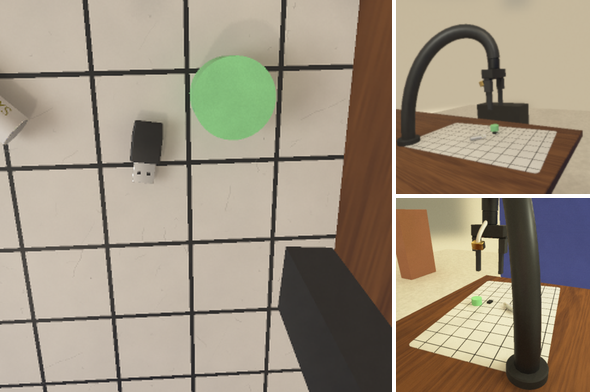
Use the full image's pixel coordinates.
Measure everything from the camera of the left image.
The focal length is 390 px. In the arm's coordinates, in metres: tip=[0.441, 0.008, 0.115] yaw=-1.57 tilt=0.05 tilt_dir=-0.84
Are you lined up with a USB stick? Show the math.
USB stick: pixel (146, 149)
Where the gripper would land: (149, 163)
Gap right in the picture: about -0.002 m
Gap up in the picture: about 0.007 m
Picture right, in the arm's axes = (cos(yaw), sin(yaw)) = (cos(-1.57), sin(-1.57)) = (0.001, -1.000)
Picture up, in the arm's axes = (-sin(yaw), cos(yaw)) = (1.000, 0.001)
Move = gap right * picture right + gap up * picture up = -0.002 * (0.001, -1.000) + 0.007 * (1.000, 0.001) = (0.007, 0.002) m
Target = tip + move = (0.441, 0.008) + (0.007, 0.002) = (0.448, 0.010) m
Length of the move = sqrt(0.007^2 + 0.002^2) = 0.007 m
Lined up (within 0.02 m)? 0.007 < 0.02, so yes
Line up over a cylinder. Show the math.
Cylinder: pixel (233, 96)
Where the gripper would land: (149, 163)
Gap right in the picture: about 0.040 m
Gap up in the picture: about 0.038 m
Picture right, in the arm's axes = (cos(yaw), sin(yaw)) = (cos(-1.57), sin(-1.57)) = (0.001, -1.000)
Picture up, in the arm's axes = (-sin(yaw), cos(yaw)) = (1.000, 0.001)
Move = gap right * picture right + gap up * picture up = 0.040 * (0.001, -1.000) + 0.038 * (1.000, 0.001) = (0.038, -0.040) m
Target = tip + move = (0.441, 0.008) + (0.038, -0.040) = (0.479, -0.032) m
Length of the move = sqrt(0.038^2 + (-0.040)^2) = 0.055 m
Lined up already (within 0.02 m)? 0.055 >= 0.02, so no
